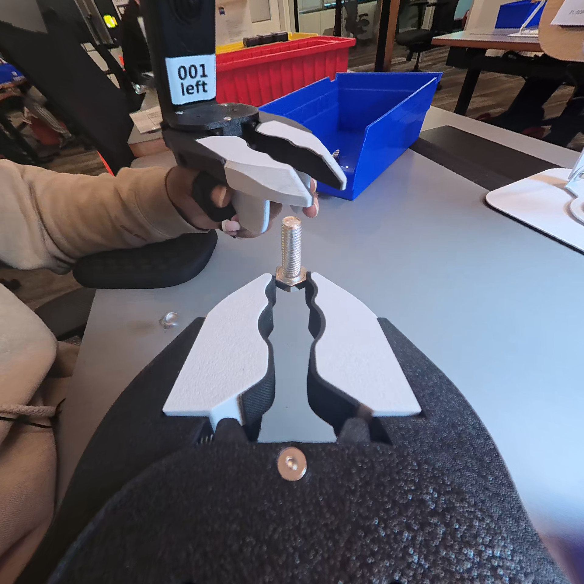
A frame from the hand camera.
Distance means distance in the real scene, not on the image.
Calculate the distance from the spot at (99, 378) to the spot at (514, 110).
about 2551 millimetres
What's nearer the camera in this picture, the spot at (462, 417) or the spot at (99, 378)?
the spot at (462, 417)
Camera-to-spot at (514, 110) range?
about 1648 millimetres
